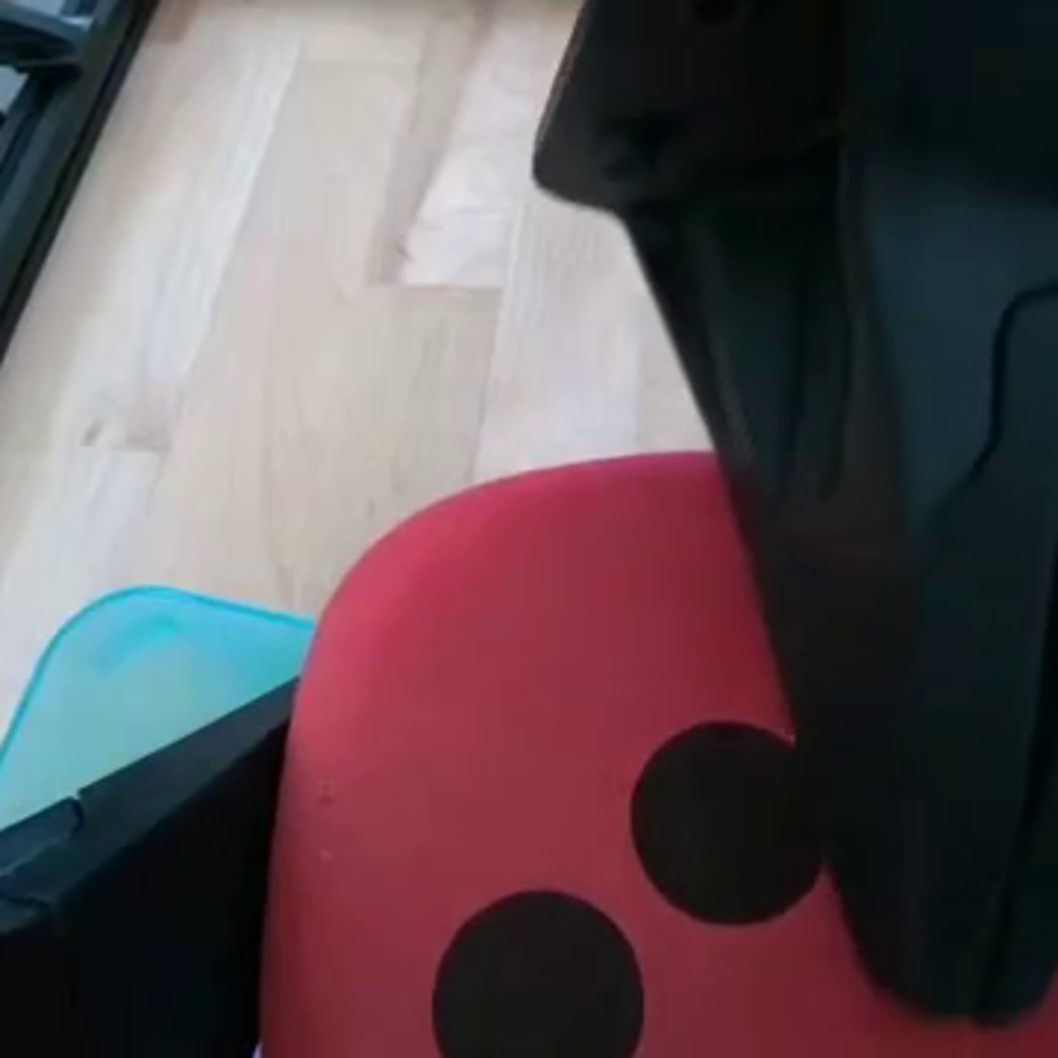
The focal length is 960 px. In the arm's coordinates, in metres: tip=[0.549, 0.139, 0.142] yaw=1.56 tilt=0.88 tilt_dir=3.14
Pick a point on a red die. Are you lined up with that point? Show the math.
Red die: at (536, 706)
Spot straight below the gripper: (691, 705)
Offset right in the picture: about -0.016 m
Offset up in the picture: about -0.011 m
Picture right, in the arm's axes = (cos(yaw), sin(yaw)) = (cos(1.56), sin(1.56)) = (0.011, 1.000)
Picture up, in the arm's axes = (-sin(yaw), cos(yaw)) = (-1.000, 0.011)
Move = offset right * picture right + offset up * picture up = -0.016 * (0.011, 1.000) + (-0.011) * (-1.000, 0.011) = (0.011, -0.016) m
Target = tip + move = (0.549, 0.139) + (0.011, -0.016) = (0.560, 0.123) m
Length of the move = sqrt(0.011^2 + (-0.016)^2) = 0.019 m
Lined up (within 0.02 m)? 0.019 < 0.02, so yes
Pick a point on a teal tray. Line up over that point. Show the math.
Teal tray: at (124, 692)
Spot straight below the gripper: (691, 705)
Offset right in the picture: about -0.138 m
Offset up in the picture: about 0.053 m
Picture right, in the arm's axes = (cos(yaw), sin(yaw)) = (cos(1.56), sin(1.56)) = (0.011, 1.000)
Picture up, in the arm's axes = (-sin(yaw), cos(yaw)) = (-1.000, 0.011)
Move = offset right * picture right + offset up * picture up = -0.138 * (0.011, 1.000) + 0.053 * (-1.000, 0.011) = (-0.055, -0.137) m
Target = tip + move = (0.549, 0.139) + (-0.055, -0.137) = (0.494, 0.002) m
Length of the move = sqrt((-0.055)^2 + (-0.137)^2) = 0.148 m
Lined up to begin with (within 0.02 m)? 0.148 >= 0.02, so no
